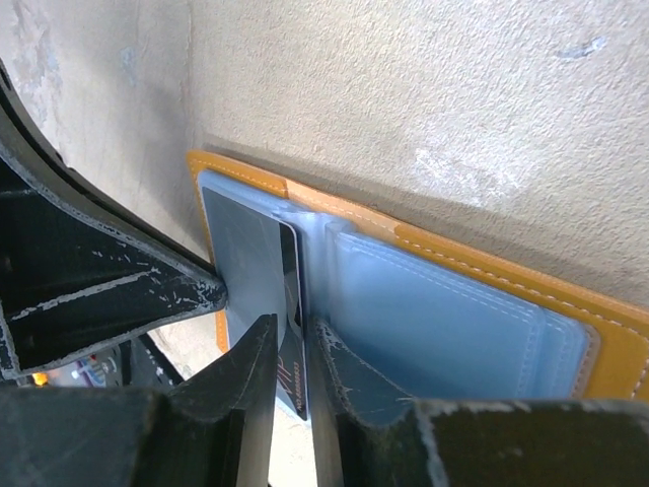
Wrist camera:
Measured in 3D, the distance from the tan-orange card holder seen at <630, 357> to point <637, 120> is 0.043 m.
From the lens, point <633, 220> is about 0.087 m away.
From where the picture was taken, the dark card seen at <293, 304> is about 0.146 m away.
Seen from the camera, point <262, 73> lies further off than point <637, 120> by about 0.061 m.
